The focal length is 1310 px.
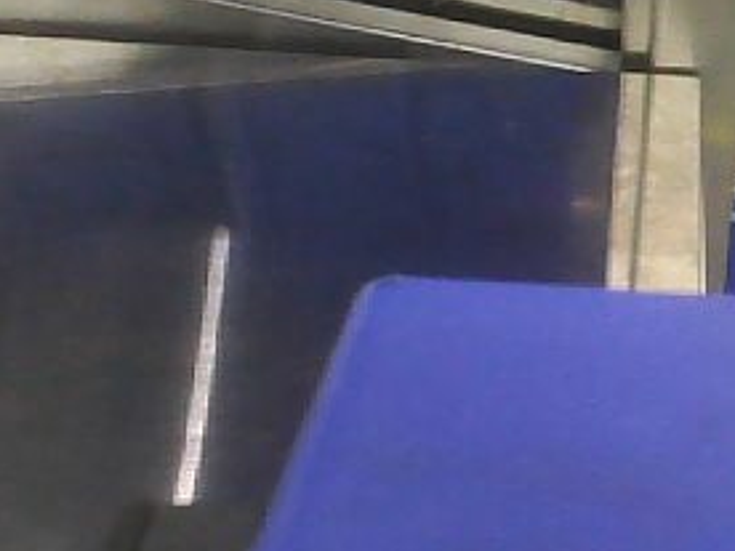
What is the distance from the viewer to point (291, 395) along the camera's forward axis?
0.450 metres

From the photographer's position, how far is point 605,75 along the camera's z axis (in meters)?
0.642

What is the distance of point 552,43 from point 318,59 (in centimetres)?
12.0

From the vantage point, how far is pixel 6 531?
1.334 feet

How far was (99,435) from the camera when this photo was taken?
1.440ft

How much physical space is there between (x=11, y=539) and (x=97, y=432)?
1.88 inches

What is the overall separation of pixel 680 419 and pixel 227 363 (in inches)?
15.00

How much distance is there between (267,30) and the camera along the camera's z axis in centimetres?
68.7

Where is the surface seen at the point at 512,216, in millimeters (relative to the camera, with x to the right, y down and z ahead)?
(59, -24, 539)

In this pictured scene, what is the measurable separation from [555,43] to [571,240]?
186mm

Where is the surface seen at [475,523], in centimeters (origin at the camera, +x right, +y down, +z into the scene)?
(0.7, 1.6, 8.3)

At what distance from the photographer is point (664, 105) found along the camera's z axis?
614 millimetres

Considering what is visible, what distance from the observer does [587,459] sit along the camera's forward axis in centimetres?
8.9

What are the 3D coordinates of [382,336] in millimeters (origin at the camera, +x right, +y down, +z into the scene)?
(1, 5, 107)

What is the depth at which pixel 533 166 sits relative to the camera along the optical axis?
0.571 metres

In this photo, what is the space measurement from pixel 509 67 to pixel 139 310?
9.81 inches

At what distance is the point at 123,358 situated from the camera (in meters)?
0.473

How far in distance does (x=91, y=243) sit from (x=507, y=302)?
0.440m
